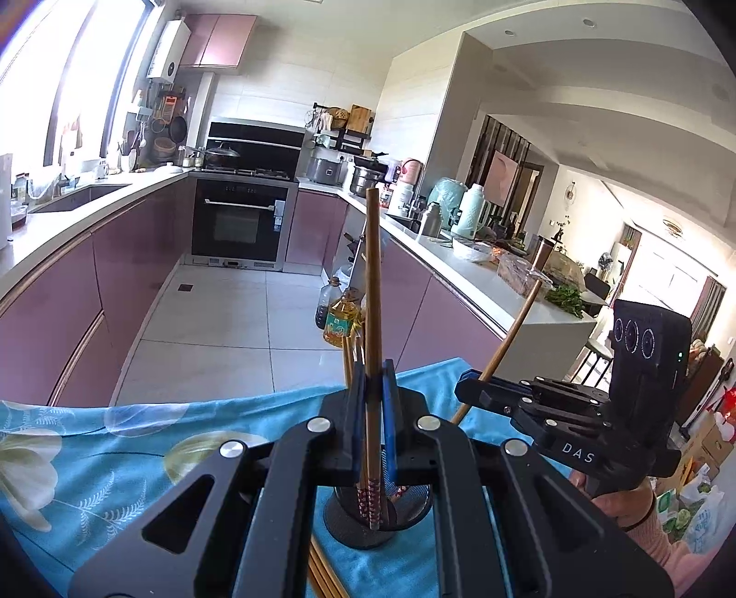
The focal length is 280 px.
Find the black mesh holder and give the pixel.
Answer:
(363, 534)

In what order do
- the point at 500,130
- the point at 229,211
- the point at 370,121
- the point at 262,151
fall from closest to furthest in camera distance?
the point at 229,211 → the point at 262,151 → the point at 370,121 → the point at 500,130

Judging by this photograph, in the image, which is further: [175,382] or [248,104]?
[248,104]

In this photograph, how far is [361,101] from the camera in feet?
7.731

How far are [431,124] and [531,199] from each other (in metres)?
3.217

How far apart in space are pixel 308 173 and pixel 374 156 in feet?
2.220

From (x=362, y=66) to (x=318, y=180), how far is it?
53.74 inches

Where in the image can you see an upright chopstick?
(372,293)

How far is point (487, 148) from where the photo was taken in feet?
10.339

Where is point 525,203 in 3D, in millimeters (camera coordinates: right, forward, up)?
(2446, 3846, 1483)

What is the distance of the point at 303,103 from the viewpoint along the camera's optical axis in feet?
7.192

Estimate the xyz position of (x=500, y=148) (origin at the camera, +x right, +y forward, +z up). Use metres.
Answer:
(1.792, 3.227, 2.052)

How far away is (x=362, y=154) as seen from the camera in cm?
256.0

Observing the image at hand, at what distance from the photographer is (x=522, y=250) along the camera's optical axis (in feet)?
8.343

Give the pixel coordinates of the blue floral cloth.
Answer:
(92,460)

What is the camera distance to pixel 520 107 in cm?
220.3

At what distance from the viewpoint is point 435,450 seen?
0.071 metres

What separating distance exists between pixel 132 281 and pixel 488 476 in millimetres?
1579

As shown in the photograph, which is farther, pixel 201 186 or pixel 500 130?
pixel 500 130

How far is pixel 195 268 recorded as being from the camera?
6.750 feet
